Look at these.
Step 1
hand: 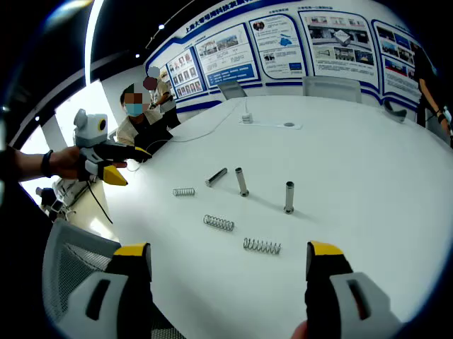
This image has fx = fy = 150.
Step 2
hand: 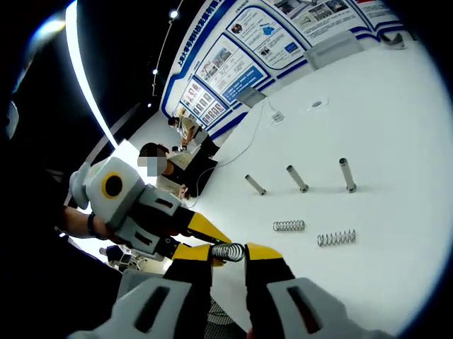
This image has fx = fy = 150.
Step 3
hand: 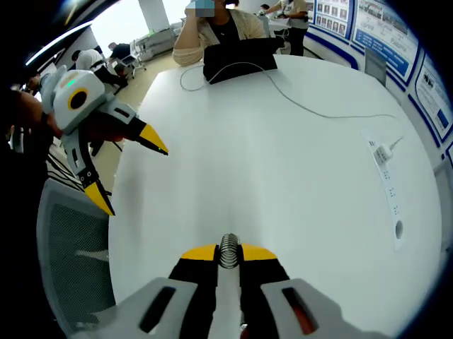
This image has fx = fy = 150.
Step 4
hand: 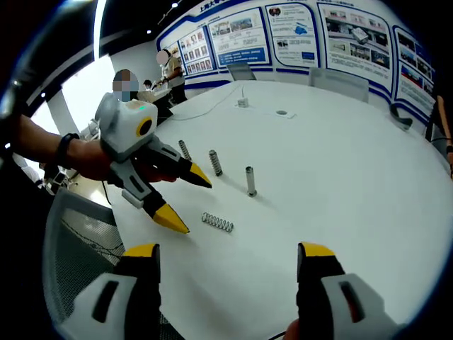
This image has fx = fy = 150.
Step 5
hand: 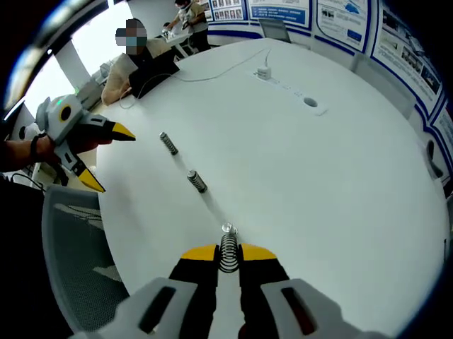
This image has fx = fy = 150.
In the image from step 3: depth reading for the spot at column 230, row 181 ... 22.7 cm.
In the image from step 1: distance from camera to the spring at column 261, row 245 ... 18.3 cm.
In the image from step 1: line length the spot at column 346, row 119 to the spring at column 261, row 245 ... 58.8 cm.
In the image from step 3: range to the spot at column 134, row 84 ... 208.0 cm.
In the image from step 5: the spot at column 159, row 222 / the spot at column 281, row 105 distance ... 36.5 cm.
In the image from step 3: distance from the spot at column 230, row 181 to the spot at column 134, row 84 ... 319.2 cm.
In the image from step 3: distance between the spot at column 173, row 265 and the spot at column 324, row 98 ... 48.6 cm.
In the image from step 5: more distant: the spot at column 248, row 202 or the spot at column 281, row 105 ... The spot at column 281, row 105.
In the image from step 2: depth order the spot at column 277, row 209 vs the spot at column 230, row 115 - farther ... The spot at column 230, row 115.
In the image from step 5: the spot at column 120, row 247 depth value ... 20.9 cm.
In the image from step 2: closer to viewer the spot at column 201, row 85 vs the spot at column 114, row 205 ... The spot at column 114, row 205.
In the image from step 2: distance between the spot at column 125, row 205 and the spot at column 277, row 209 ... 24.2 cm.
